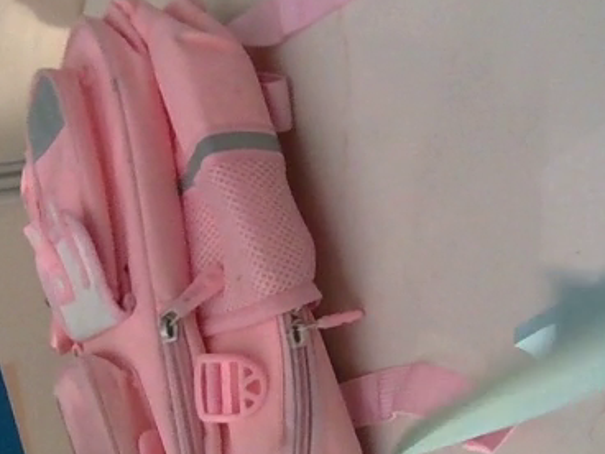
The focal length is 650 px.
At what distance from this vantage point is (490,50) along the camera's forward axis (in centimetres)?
22.3

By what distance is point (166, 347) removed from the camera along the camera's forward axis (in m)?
0.34

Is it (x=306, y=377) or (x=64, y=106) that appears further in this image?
(x=64, y=106)

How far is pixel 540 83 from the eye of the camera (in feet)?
0.68

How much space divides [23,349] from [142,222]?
1.923 ft

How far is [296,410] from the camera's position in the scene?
309mm

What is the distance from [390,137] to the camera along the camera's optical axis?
0.28 m

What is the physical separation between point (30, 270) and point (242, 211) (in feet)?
2.20

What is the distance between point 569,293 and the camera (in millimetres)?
210

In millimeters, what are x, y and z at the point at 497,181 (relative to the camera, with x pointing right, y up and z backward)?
(71, 17, -231)

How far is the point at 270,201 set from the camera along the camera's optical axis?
311 mm

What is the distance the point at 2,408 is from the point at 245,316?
623 millimetres

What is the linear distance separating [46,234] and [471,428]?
283mm

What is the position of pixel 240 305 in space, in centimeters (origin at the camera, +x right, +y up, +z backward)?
(-2.9, -3.8, -31.7)

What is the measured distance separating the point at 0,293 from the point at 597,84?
2.732 ft

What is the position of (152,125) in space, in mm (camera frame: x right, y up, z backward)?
(-77, 52, -352)

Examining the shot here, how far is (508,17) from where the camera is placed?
213mm

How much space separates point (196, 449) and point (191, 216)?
0.12 m

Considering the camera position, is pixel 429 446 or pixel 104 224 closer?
pixel 429 446

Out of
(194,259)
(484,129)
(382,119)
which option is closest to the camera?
(484,129)

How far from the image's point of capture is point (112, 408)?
353mm

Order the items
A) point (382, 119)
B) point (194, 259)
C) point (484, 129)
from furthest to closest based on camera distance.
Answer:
point (194, 259) > point (382, 119) > point (484, 129)
